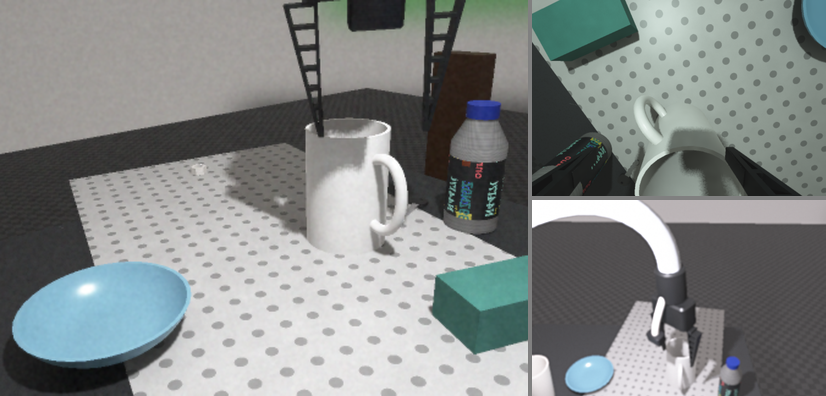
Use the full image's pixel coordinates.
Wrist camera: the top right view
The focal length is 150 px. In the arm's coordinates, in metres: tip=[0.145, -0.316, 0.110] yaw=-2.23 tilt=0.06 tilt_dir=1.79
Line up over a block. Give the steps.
Block: at (581, 26)
Where the gripper would land: (668, 105)
Error right in the picture ≈ -0.091 m
Error up in the picture ≈ 0.094 m
Picture right, in the arm's axes = (cos(yaw), sin(yaw)) = (cos(-2.23), sin(-2.23)) = (-0.612, -0.790)
Picture up, in the arm's axes = (-sin(yaw), cos(yaw)) = (0.790, -0.612)
Move = error right · picture right + error up · picture up = -0.091 · (-0.612, -0.790) + 0.094 · (0.790, -0.612) = (0.130, 0.014) m
Goal = tip + move = (0.145, -0.316) + (0.130, 0.014) = (0.275, -0.302) m
Length of the move = √(0.130² + 0.014²) = 0.131 m
Lined up before moving (within 0.02 m)? 0.131 ≥ 0.02, so no
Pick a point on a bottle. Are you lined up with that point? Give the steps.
Bottle: at (572, 151)
Where the gripper would land: (668, 105)
Error right in the picture ≈ -0.109 m
Error up in the picture ≈ -0.044 m
Picture right, in the arm's axes = (cos(yaw), sin(yaw)) = (cos(-2.23), sin(-2.23)) = (-0.612, -0.790)
Picture up, in the arm's axes = (-sin(yaw), cos(yaw)) = (0.790, -0.612)
Move = error right · picture right + error up · picture up = -0.109 · (-0.612, -0.790) + (-0.044) · (0.790, -0.612) = (0.032, 0.113) m
Goal = tip + move = (0.145, -0.316) + (0.032, 0.113) = (0.177, -0.203) m
Length of the move = √(0.032² + 0.113²) = 0.117 m
Lined up (within 0.02 m)? 0.117 ≥ 0.02, so no
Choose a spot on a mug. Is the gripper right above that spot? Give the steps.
Mug: at (681, 164)
Where the gripper would land: (668, 105)
Error right in the picture ≈ 0.019 m
Error up in the picture ≈ -0.073 m
Picture right, in the arm's axes = (cos(yaw), sin(yaw)) = (cos(-2.23), sin(-2.23)) = (-0.612, -0.790)
Picture up, in the arm's axes = (-sin(yaw), cos(yaw)) = (0.790, -0.612)
Move = error right · picture right + error up · picture up = 0.019 · (-0.612, -0.790) + (-0.073) · (0.790, -0.612) = (-0.069, 0.030) m
Goal = tip + move = (0.145, -0.316) + (-0.069, 0.030) = (0.076, -0.286) m
Length of the move = √((-0.069)² + 0.030²) = 0.075 m
Lined up (within 0.02 m)? 0.075 ≥ 0.02, so no
